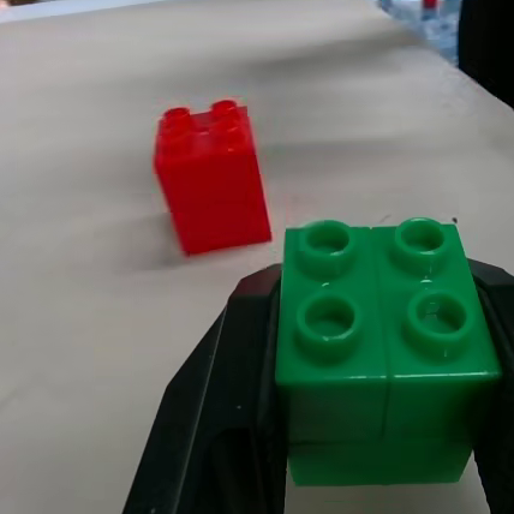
true length of the red cube: 4 cm.
